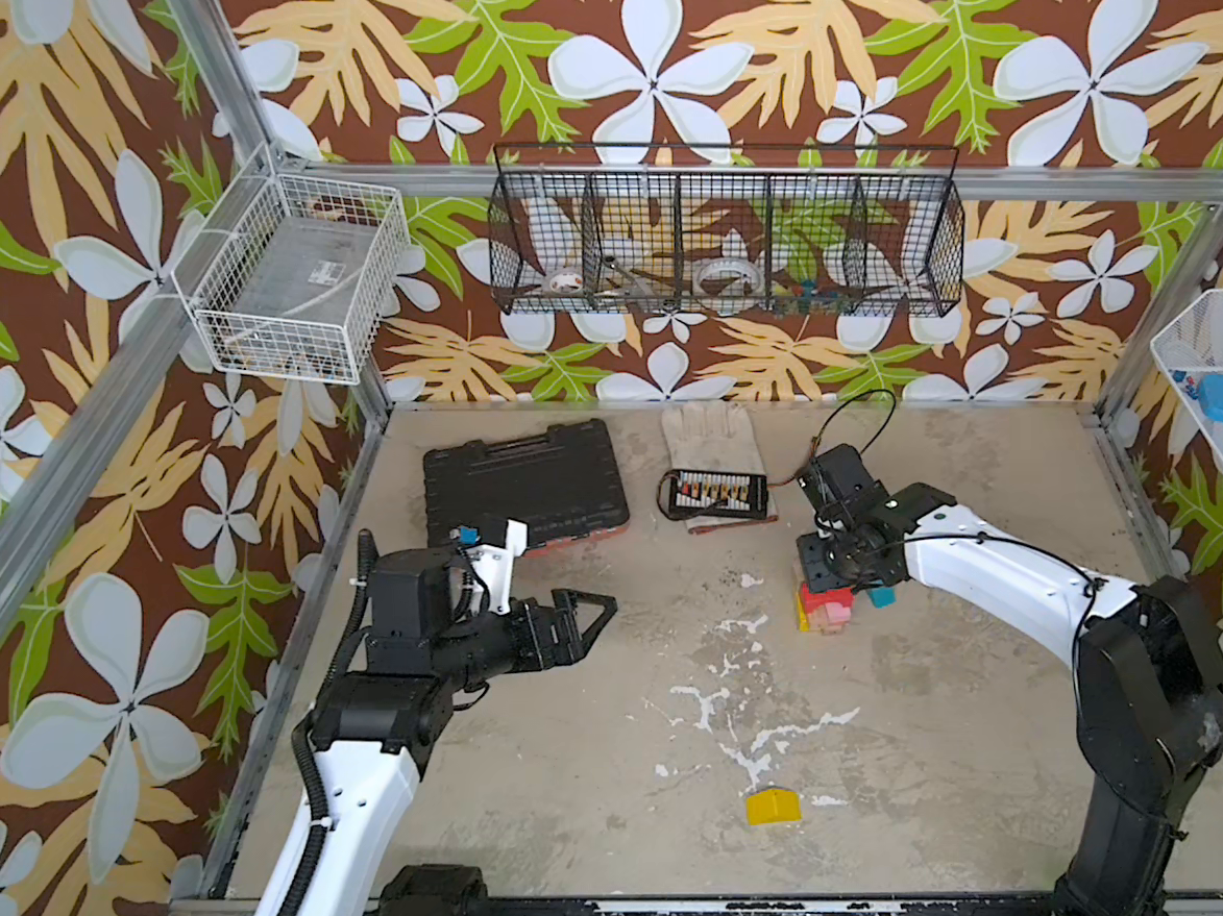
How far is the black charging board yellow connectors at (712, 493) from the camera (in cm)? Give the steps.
Opposite edges: (657, 493), (767, 493)
Actual span ≈ 15.7 cm
Span in the image = 767 − 657 = 110 px
Focal length ≈ 760 px
Distance = focal length × actual span / span in the image = 760 × 15.7 / 110 = 108.5 cm
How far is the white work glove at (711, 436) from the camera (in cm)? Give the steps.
Opposite edges: (665, 436), (757, 436)
Actual span ≈ 14.1 cm
Span in the image = 757 − 665 = 92 px
Distance = focal length × actual span / span in the image = 760 × 14.1 / 92 = 116.5 cm
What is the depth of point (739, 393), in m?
1.260
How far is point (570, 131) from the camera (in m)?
0.913
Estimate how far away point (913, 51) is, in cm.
84.4
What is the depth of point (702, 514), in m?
1.066
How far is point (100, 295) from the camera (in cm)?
68.4
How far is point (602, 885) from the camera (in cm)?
79.9
